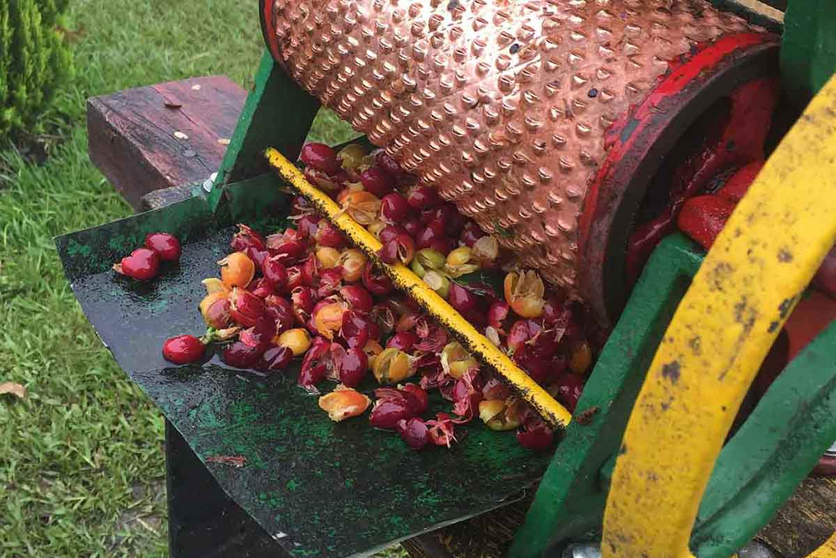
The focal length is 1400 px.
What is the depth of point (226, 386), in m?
0.697
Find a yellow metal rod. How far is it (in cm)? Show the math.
Location: (426, 295)
Endpoints: (265, 152), (566, 423)
Span in pixels = sqrt((566 - 265)^2 + (423 - 152)^2) = 405 px
True span ≈ 20.0 cm
Depth = focal length * true span / span in pixels = 1400 * 20.0 / 405 = 69.1 cm
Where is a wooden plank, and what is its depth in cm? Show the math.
Location: (162, 133)
Endpoints: (90, 158), (242, 104)
Span in pixels = sqrt((242 - 90)^2 + (158 - 104)^2) = 161 px
True span ≈ 11.6 cm
Depth = focal length * true span / span in pixels = 1400 * 11.6 / 161 = 100.9 cm
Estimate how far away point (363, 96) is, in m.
0.697
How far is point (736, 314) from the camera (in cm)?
48.8
